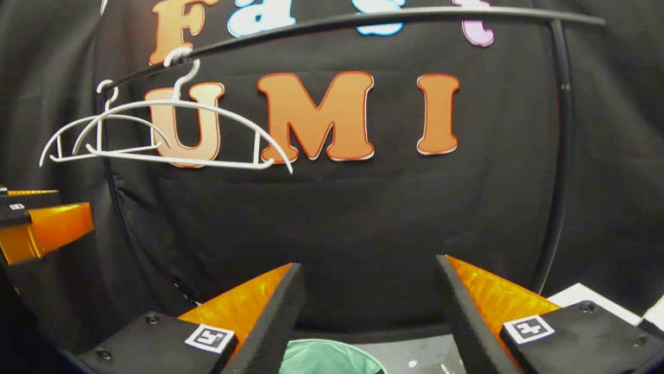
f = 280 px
> camera distance: the spot at (306,71) less than the spot at (407,352)? Reply YES or NO.
YES
> Which is more close to camera, the spot at (525,265) or the spot at (346,58)?
spot at (346,58)
> Camera distance of the spot at (180,135) in metres? Digits only.
0.80
> What depth would a depth sensor at the camera report for the spot at (173,193) in metres? Digits only.
0.90
> Need depth of the spot at (473,68) from the camera. (in metres) Digits only.
0.82
> Next, the distance between the spot at (180,135) and the spot at (173,193). (in metres) Digits only.
0.25
> What is the Euclidean distance between the spot at (306,71) and the spot at (407,352) in metres? Digits only.
1.43
